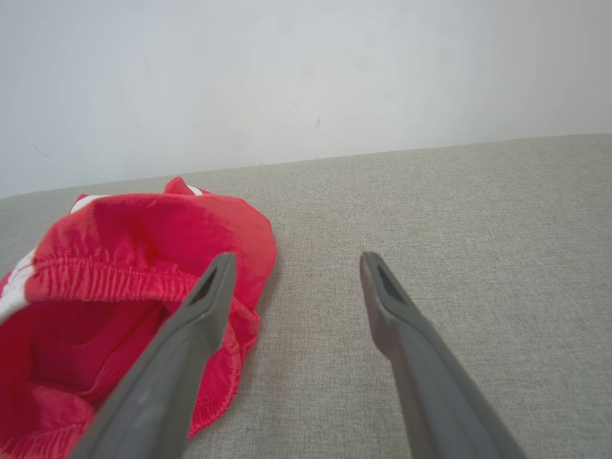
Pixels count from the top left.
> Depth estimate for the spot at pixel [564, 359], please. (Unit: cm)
15.4 cm.
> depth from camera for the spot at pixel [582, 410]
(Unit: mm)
137 mm.
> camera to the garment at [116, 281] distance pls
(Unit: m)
0.126 m.
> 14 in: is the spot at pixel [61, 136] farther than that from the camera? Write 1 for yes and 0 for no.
1
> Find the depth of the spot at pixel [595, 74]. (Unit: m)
0.434 m.
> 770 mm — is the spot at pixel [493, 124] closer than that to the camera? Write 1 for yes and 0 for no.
1
